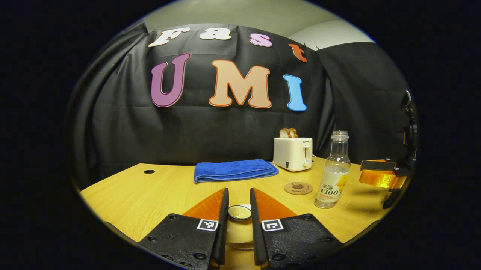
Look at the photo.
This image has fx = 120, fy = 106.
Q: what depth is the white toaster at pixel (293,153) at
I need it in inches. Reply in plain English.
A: Looking through the camera, the white toaster at pixel (293,153) is about 18.1 inches away.
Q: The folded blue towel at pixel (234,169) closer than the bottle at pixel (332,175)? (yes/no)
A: no
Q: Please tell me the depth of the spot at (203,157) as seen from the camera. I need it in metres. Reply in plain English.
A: From the viewpoint of this photo, the spot at (203,157) is 0.574 metres away.
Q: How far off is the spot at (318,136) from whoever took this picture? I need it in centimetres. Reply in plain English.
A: In this image, the depth of the spot at (318,136) is roughly 70.2 centimetres.
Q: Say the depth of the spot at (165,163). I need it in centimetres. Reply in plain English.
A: In camera coordinates, the spot at (165,163) has a depth of 53.2 centimetres.
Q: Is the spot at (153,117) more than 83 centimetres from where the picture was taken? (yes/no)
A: no
